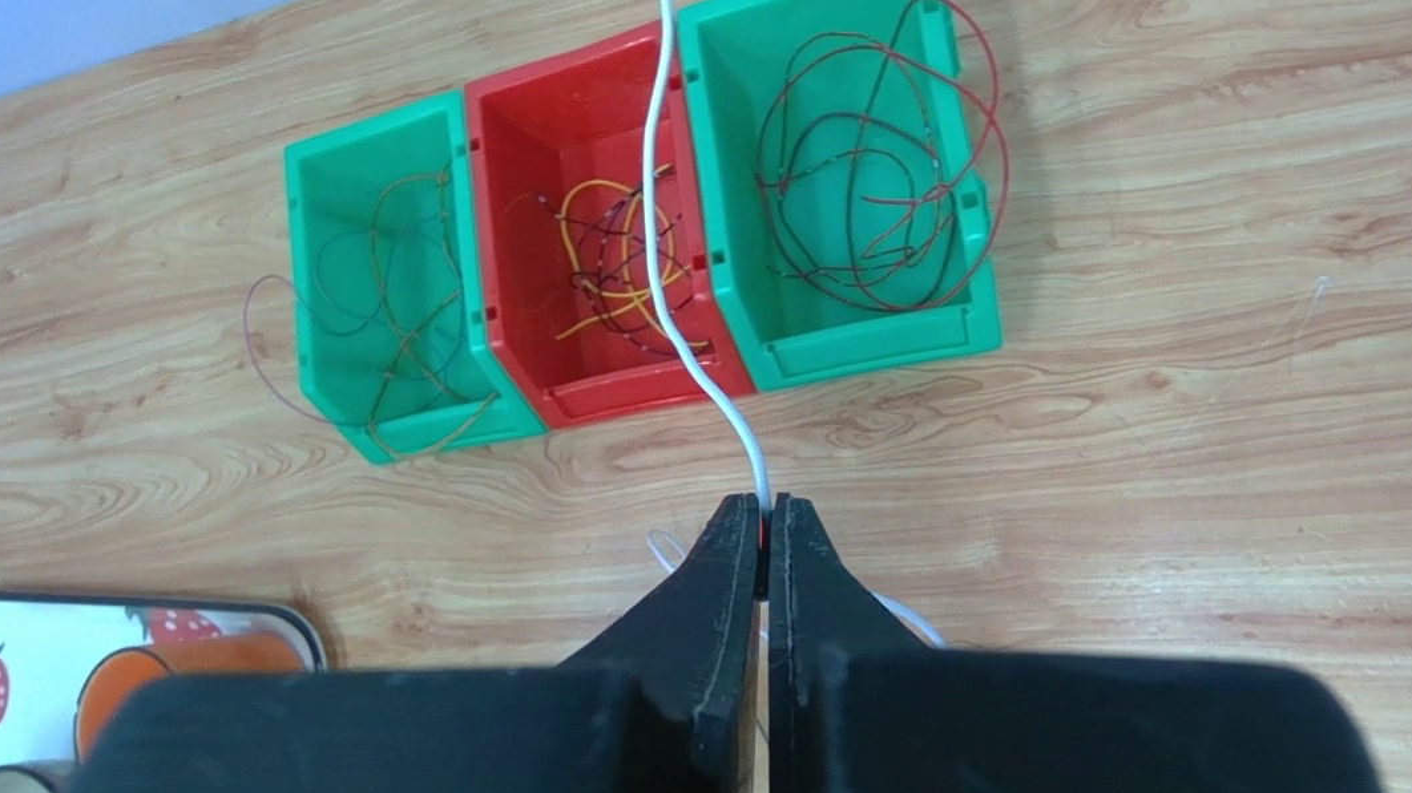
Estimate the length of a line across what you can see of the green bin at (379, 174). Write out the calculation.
Actual span ≈ 18.2 cm
Edge pixels: (352, 125), (433, 451)
Span in pixels = √((433 − 352)² + (451 − 125)²) = 336 px
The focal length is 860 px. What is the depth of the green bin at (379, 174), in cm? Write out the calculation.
Distance = focal length × actual span / span in pixels = 860 × 18.2 / 336 = 46.6 cm
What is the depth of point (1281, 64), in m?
0.394
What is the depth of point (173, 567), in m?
0.586
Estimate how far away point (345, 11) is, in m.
0.577
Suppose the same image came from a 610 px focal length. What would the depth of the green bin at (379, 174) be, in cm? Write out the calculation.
Distance = focal length × actual span / span in pixels = 610 × 18.2 / 336 = 33.0 cm
